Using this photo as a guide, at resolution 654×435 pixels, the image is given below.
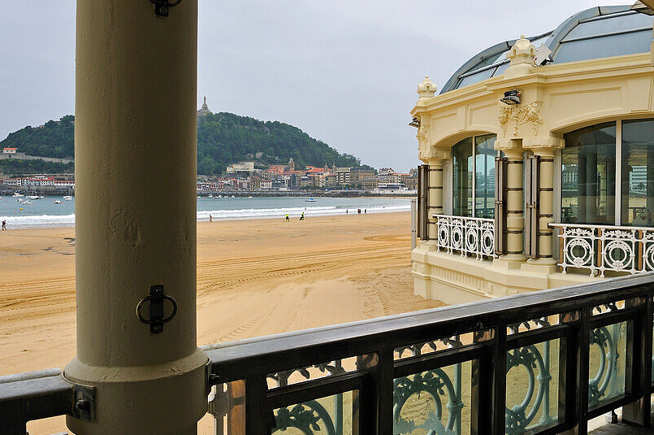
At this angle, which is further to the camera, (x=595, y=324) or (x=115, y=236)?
(x=595, y=324)

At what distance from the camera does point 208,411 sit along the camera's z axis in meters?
1.80

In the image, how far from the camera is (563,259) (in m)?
8.74

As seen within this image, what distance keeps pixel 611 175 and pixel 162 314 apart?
28.7 ft

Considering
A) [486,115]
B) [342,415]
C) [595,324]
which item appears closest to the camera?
[342,415]

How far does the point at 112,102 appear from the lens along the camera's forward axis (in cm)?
145

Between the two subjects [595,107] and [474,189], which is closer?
[595,107]

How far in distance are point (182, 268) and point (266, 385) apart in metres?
0.56

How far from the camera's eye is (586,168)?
8932mm

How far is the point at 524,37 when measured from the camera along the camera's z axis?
29.8 feet

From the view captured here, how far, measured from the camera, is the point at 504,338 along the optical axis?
249 centimetres

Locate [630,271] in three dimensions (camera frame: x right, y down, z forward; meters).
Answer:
(4.52, 0.80, 7.96)

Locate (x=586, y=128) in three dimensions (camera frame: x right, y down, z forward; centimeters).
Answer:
(431, -147, 886)

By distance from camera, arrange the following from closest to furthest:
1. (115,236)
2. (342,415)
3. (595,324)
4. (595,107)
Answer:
(115,236)
(342,415)
(595,324)
(595,107)

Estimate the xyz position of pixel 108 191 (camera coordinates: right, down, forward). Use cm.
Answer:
(-56, -7, 147)

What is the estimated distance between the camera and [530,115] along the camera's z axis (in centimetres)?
883

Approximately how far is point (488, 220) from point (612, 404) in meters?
6.96

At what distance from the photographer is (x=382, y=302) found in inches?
478

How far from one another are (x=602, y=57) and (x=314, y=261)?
13001 millimetres

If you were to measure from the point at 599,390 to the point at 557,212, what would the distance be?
6.60 meters

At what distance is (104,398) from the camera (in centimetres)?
149

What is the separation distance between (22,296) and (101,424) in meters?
14.6

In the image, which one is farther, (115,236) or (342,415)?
(342,415)
